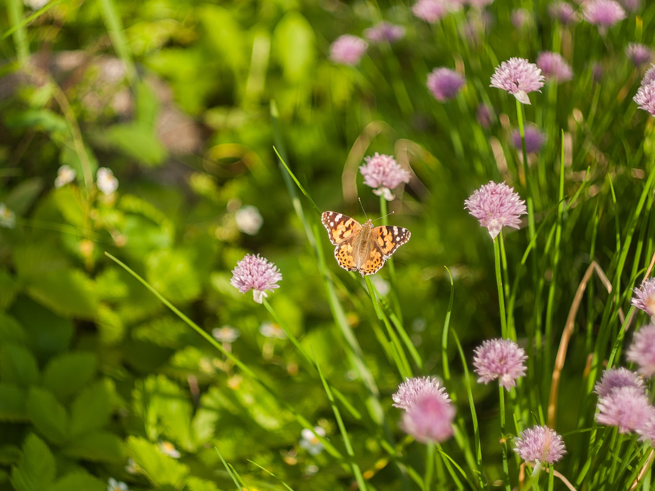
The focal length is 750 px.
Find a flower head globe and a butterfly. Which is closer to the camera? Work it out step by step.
Flower head globe: at (496, 207), depth ≈ 42.4 cm
Butterfly: at (362, 241), depth ≈ 53.3 cm
Comparison: 42.4 < 53.3
Closer: flower head globe
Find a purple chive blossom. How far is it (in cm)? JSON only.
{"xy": [417, 392], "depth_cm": 40.3}
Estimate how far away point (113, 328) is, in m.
0.653
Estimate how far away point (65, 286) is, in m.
0.635
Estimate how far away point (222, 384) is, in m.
0.596
